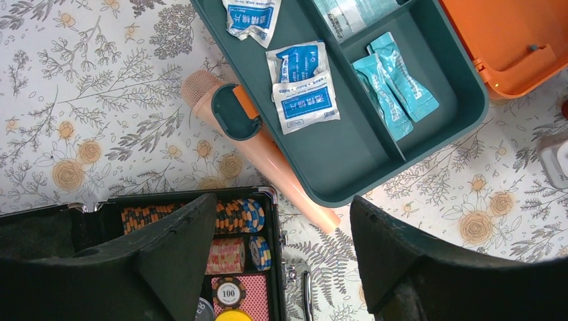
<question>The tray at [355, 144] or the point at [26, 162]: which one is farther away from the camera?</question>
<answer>point at [26, 162]</answer>
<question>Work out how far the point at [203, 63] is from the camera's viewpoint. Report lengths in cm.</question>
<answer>34.4</answer>
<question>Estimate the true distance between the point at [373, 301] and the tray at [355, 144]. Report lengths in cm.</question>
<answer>15.5</answer>
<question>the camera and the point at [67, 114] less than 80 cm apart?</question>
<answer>Yes.</answer>
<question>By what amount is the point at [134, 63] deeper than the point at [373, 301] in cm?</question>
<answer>23.9</answer>
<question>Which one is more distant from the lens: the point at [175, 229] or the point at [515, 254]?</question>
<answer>point at [515, 254]</answer>
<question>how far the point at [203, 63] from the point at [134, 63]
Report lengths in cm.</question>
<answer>8.4</answer>
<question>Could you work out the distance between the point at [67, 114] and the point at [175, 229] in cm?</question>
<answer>35.6</answer>
